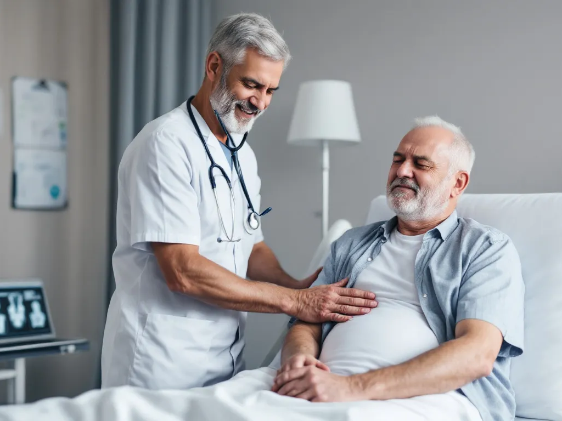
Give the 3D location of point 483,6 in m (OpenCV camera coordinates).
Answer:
(0.75, -0.76, 2.38)

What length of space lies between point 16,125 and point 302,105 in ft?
4.38

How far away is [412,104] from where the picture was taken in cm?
256

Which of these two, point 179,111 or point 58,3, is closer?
point 179,111

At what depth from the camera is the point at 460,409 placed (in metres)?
1.22

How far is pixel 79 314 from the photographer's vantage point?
318 cm

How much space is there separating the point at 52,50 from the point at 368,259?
84.7 inches

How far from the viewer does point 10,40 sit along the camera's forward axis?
2.95 m

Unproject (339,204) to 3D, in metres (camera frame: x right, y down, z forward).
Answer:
(0.25, -0.03, 2.77)

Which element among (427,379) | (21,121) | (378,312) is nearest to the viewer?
(427,379)

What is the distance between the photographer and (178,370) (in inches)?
58.5

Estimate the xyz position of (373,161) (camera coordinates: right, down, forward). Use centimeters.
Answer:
(38, -20, 268)

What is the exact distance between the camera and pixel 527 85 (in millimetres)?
2261

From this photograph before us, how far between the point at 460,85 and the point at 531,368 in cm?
133

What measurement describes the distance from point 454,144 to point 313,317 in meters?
0.55

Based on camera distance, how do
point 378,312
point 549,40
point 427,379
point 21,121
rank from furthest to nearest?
point 21,121 > point 549,40 > point 378,312 > point 427,379

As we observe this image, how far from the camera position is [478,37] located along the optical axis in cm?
239

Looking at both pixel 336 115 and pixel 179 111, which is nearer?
pixel 179 111

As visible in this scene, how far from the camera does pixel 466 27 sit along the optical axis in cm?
242

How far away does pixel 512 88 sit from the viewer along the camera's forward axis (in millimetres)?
2296

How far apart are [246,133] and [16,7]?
6.07 feet

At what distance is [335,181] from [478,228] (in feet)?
4.37

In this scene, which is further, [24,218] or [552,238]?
[24,218]
